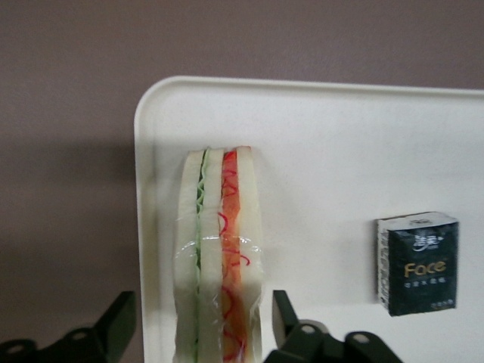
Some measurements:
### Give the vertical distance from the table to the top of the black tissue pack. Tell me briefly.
It reaches 3.2 cm.

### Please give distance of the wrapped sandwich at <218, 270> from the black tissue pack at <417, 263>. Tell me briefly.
They're about 15.3 cm apart.

